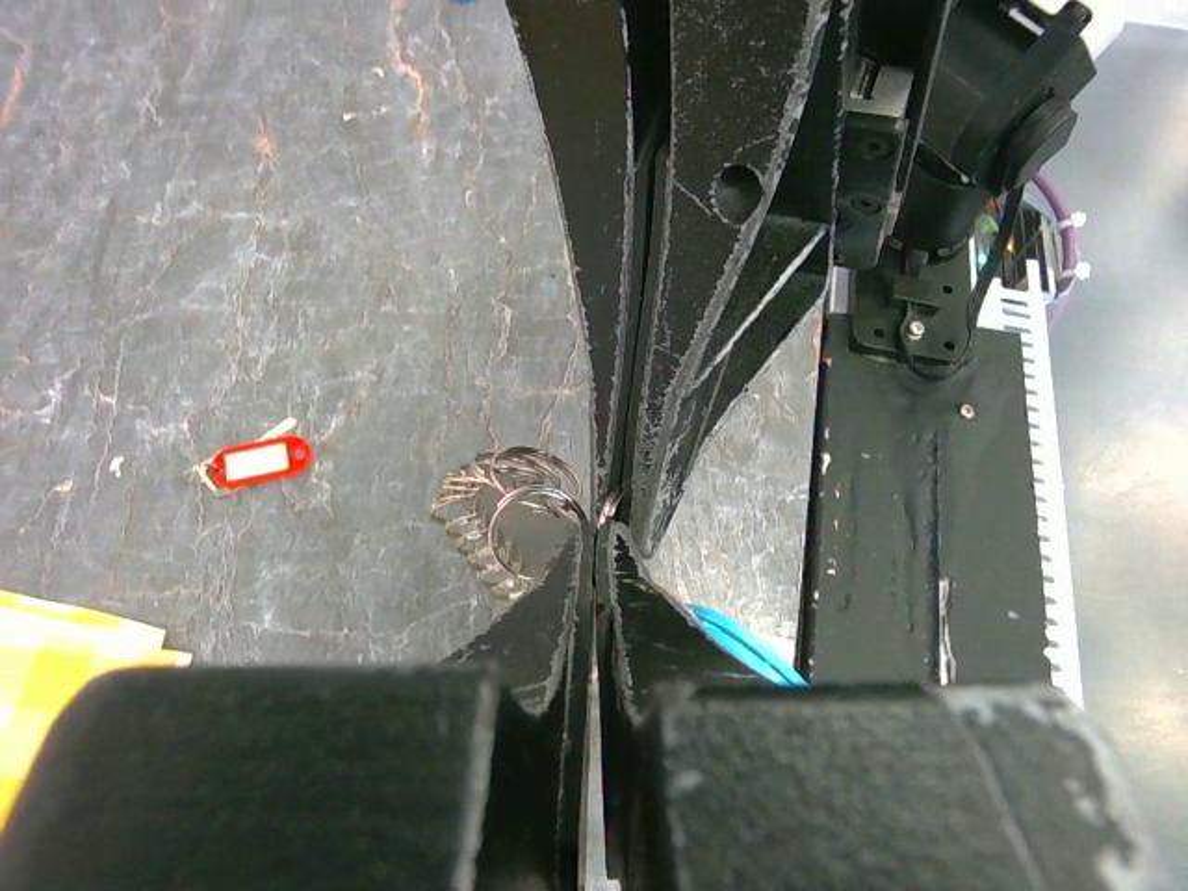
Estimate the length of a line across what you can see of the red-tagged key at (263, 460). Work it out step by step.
Physical size ≈ 4.9 cm
Endpoints: (210, 473), (310, 449)
Size in pixels = √((310 − 210)² + (473 − 449)²) = 103 px
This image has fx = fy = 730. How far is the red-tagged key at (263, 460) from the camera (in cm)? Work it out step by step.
Depth = focal length × physical size ÷ size in pixels = 730 × 4.9 ÷ 103 = 34.7 cm
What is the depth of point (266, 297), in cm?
41.3
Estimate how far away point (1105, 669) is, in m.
0.34
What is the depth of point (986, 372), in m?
0.41
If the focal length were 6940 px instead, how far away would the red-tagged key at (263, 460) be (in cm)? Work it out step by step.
Depth = focal length × physical size ÷ size in pixels = 6940 × 4.9 ÷ 103 = 330.2 cm
